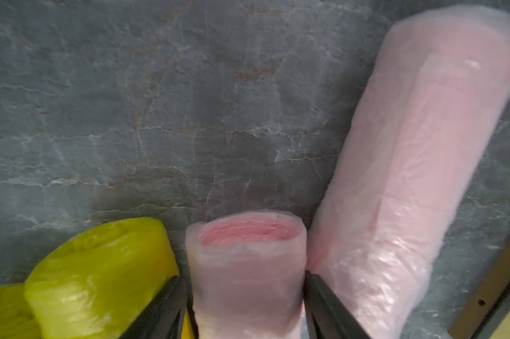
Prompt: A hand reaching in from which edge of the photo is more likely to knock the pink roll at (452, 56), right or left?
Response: Right

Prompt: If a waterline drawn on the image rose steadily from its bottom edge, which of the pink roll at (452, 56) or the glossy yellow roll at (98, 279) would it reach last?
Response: The pink roll

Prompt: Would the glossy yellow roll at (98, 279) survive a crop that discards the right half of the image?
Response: Yes

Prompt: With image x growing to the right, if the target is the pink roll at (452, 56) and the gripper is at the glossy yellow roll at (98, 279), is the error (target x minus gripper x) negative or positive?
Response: Positive

